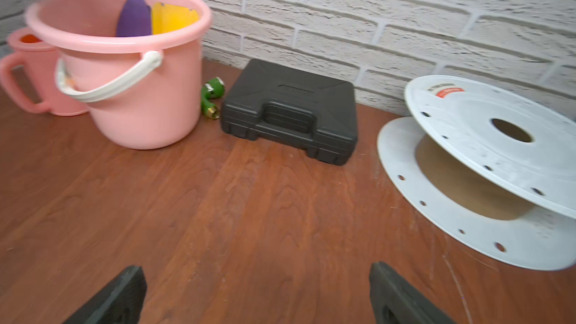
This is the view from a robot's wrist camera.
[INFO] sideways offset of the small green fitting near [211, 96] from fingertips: Left by 10.3 cm
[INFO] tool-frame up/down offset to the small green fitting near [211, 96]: Down by 4.2 cm
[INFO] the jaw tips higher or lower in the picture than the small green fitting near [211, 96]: Lower
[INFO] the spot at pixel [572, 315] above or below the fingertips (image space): Below
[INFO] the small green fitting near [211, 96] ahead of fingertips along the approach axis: 41.3 cm
